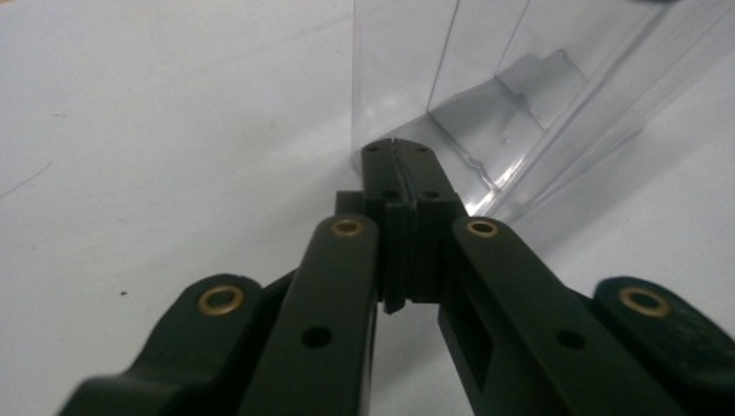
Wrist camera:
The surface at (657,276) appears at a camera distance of 13.7 cm.
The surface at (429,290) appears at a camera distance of 8.9 cm.
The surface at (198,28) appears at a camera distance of 18.1 cm.
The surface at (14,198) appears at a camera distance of 13.5 cm.
